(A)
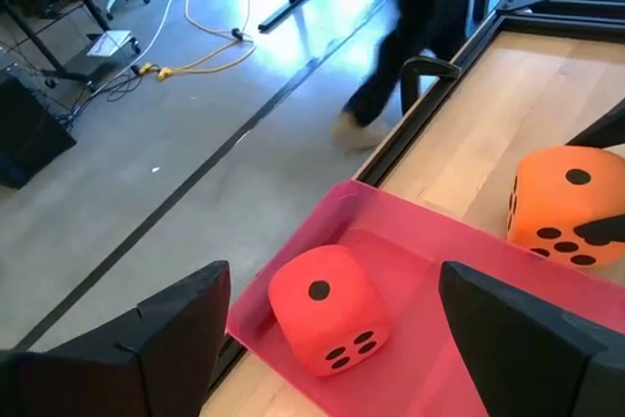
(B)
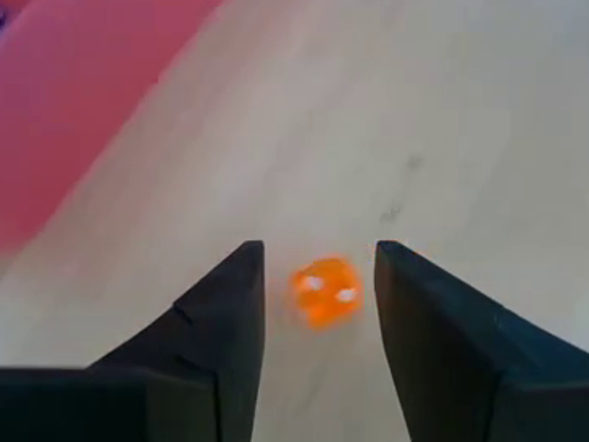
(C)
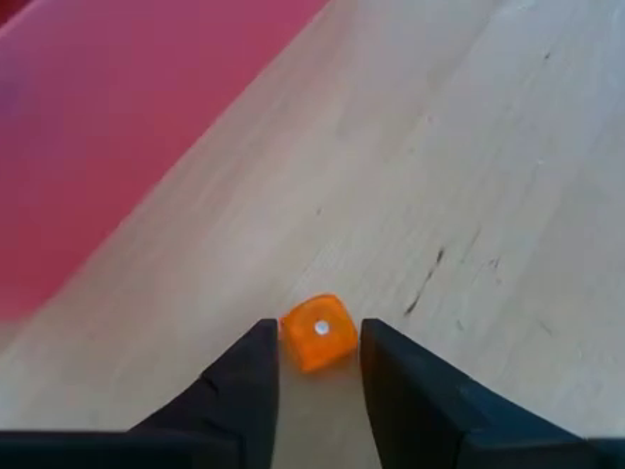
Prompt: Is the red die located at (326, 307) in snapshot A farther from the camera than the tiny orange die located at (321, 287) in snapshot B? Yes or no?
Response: yes

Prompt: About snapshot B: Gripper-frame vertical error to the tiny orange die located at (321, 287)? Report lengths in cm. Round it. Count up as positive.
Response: -2

